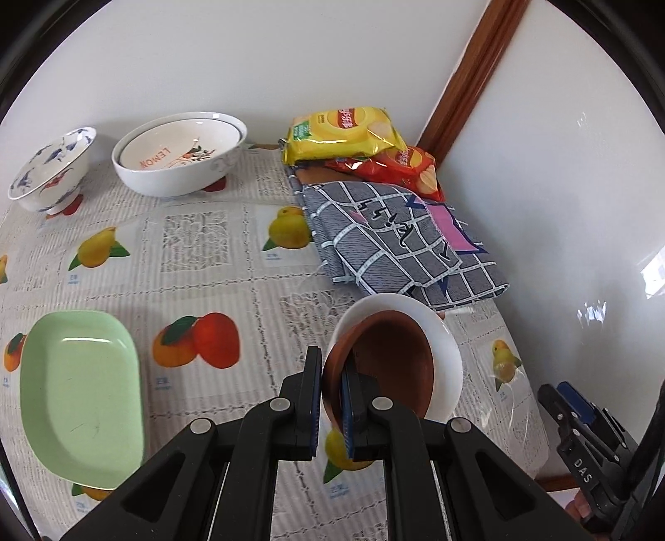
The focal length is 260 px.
Operator: What's the distance to the spot at x=285, y=450 from the camera position? Roughly is fine. Tell me briefly.
Robot: Looks like 0.06 metres.
Operator: Estimate depth: the spot at x=309, y=89. Roughly is fine. Tell me briefly.
Robot: Roughly 0.36 metres.
Operator: Can you tell how far the spot at x=505, y=130 is from the camera? Roughly is fine. Tell me briefly.
Robot: I'd estimate 0.35 metres.
Operator: Which one is closer to the lens, the spot at x=469, y=373 or the spot at x=365, y=465, in this image? Tell me briefly.
Robot: The spot at x=365, y=465 sits closer.
Operator: Let me know the depth of the spot at x=373, y=152. Roughly is fine. Tell me briefly.
Robot: The camera is 0.34 metres from the spot at x=373, y=152.
